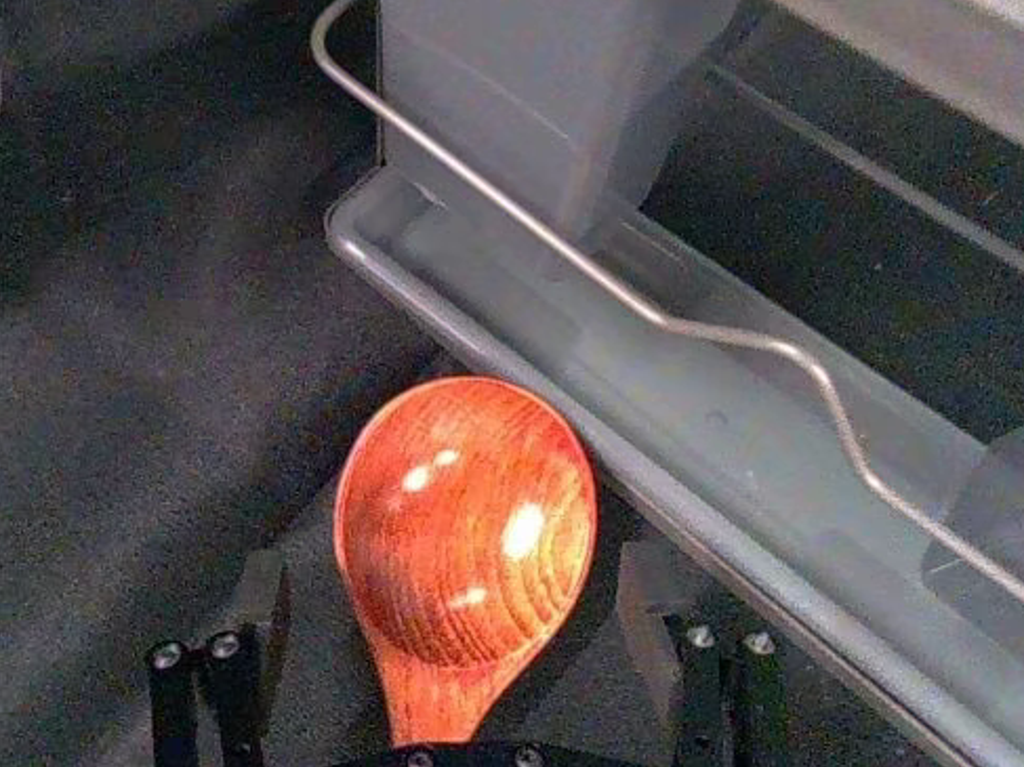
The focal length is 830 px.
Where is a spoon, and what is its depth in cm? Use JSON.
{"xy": [467, 488], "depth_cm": 19.8}
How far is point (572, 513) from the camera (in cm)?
19.3
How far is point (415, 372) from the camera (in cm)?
23.5
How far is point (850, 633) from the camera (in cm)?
18.5
